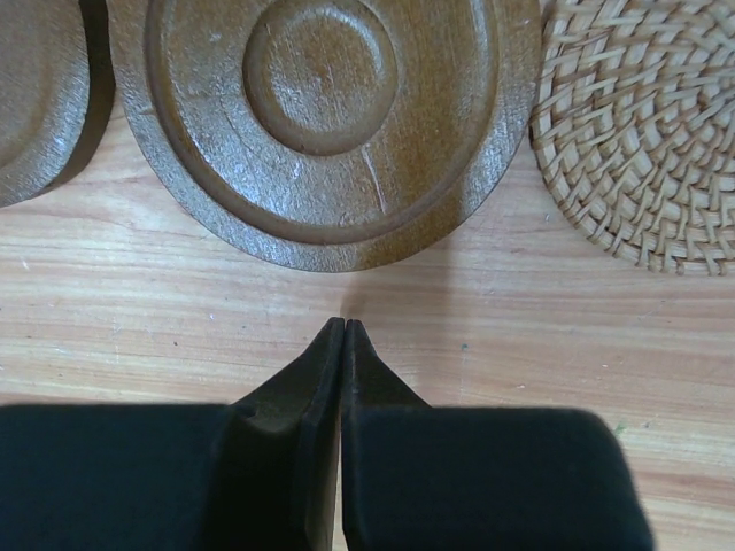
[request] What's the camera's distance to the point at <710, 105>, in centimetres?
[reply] 11.0 centimetres
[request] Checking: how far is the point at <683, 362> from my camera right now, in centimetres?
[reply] 14.7 centimetres
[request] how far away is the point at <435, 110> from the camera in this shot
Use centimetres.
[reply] 11.4 centimetres
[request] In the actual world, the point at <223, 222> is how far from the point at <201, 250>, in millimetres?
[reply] 23 millimetres
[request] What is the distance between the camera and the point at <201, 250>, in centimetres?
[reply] 14.9 centimetres
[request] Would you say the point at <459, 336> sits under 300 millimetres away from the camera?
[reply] yep
